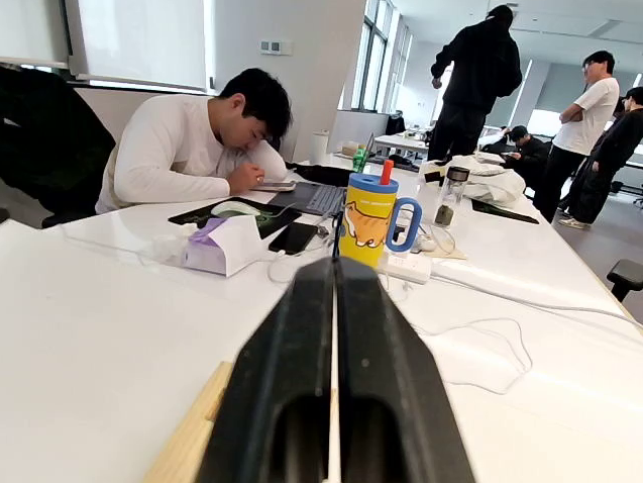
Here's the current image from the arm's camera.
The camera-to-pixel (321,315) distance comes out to 6.8 centimeters.
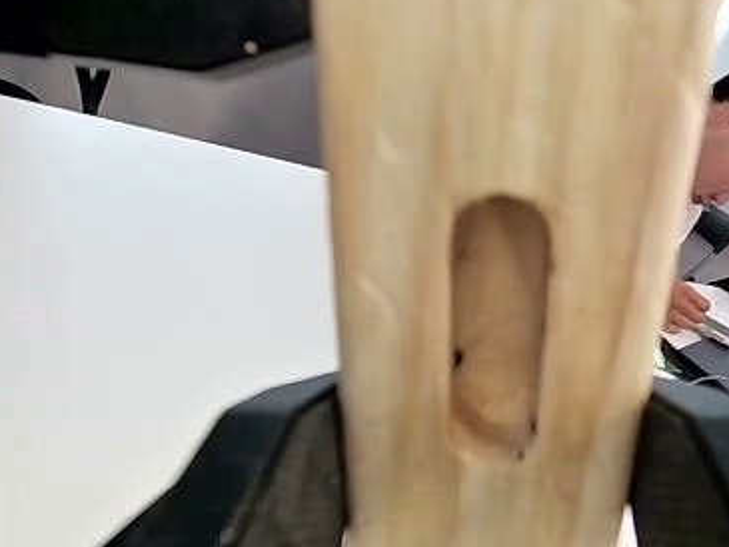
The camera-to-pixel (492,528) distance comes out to 8.0 centimeters.
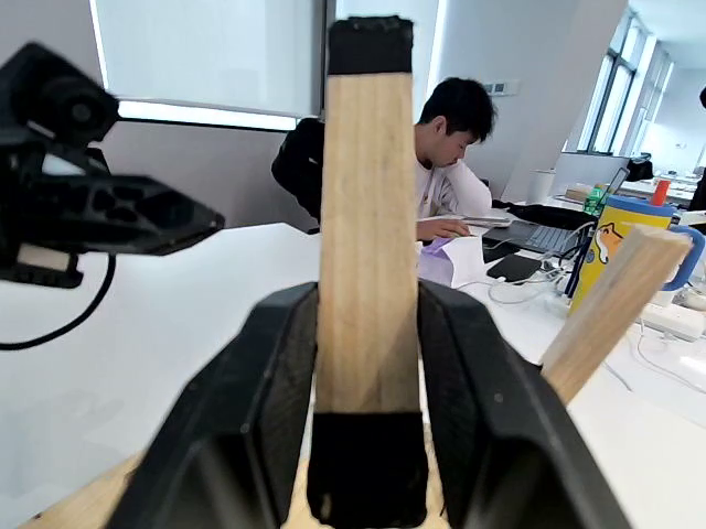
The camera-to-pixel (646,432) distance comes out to 35.4 centimeters.
